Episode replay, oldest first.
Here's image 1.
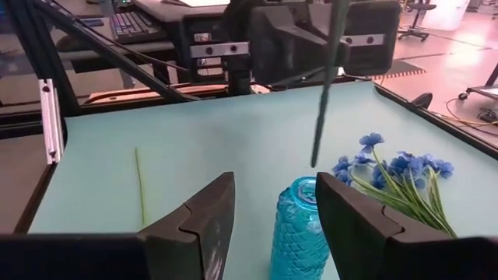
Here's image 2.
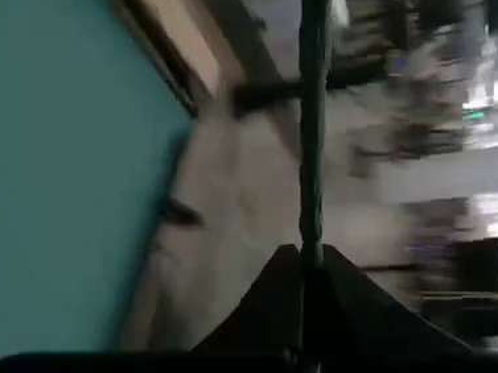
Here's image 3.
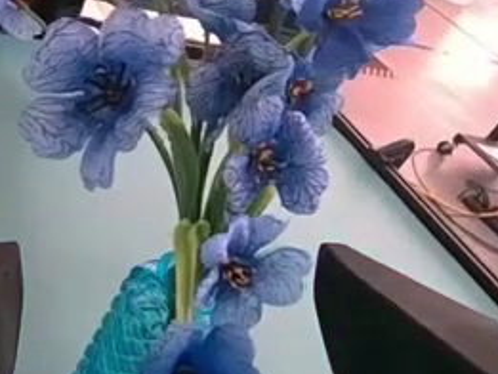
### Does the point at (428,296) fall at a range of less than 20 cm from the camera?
Yep.

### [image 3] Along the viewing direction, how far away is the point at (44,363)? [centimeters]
Approx. 35.4 cm.

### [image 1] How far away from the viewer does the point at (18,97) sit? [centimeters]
Approx. 224.1 cm.

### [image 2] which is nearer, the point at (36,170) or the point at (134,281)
The point at (36,170).

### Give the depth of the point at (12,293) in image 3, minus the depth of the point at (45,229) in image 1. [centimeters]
-22.2 cm.

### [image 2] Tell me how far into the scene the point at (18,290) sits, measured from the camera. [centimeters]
Approx. 37.3 cm.

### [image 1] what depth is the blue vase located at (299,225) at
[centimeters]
Approx. 18.7 cm.

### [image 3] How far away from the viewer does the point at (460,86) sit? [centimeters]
Approx. 420.1 cm.

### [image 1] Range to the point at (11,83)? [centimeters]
Approx. 244.2 cm.

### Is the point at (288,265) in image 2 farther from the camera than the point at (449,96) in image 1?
Nope.

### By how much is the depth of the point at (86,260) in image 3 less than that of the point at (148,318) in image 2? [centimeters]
6.8 cm.

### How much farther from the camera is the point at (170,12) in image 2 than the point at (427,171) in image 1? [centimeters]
23.8 cm.

